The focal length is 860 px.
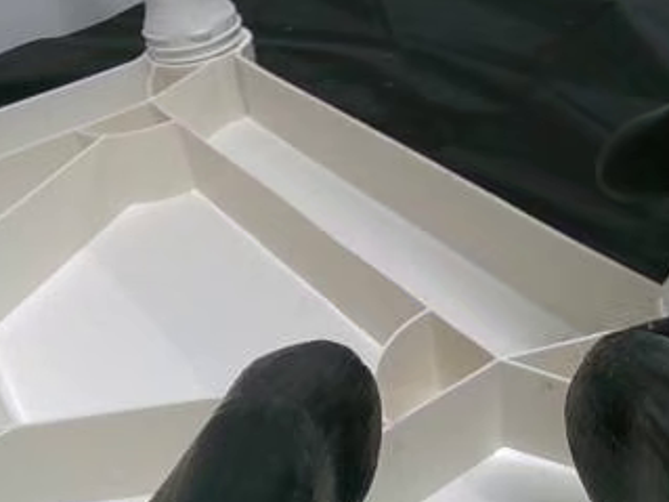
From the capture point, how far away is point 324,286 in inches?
10.70

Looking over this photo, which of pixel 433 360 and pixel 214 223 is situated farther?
pixel 214 223

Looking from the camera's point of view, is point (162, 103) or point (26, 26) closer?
point (162, 103)

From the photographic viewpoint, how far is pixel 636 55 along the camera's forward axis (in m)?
0.383

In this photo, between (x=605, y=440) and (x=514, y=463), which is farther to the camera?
(x=514, y=463)

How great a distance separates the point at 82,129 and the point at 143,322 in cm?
10.5

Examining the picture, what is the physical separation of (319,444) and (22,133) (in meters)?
0.315

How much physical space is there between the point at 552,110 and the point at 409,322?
0.544 ft

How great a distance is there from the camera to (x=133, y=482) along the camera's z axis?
0.702ft

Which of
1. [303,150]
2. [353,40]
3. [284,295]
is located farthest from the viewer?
[353,40]

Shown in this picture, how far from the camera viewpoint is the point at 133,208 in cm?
33.6

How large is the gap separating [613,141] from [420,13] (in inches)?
10.26

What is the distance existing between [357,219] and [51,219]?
0.110 metres

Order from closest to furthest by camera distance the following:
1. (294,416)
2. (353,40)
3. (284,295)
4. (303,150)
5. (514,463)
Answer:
(294,416)
(514,463)
(284,295)
(303,150)
(353,40)

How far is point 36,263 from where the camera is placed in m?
0.308

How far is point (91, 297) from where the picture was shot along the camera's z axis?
297mm

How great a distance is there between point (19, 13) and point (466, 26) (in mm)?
263

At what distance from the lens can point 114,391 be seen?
25.2cm

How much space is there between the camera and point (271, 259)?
29.4 cm

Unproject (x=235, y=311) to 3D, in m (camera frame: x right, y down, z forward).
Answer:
(-0.030, 0.020, 0.275)

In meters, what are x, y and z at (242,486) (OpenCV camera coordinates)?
(-0.007, 0.018, 0.066)

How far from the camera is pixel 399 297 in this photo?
0.786 ft

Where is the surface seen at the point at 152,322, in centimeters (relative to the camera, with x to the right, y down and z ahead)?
(-5.7, 2.3, 27.8)
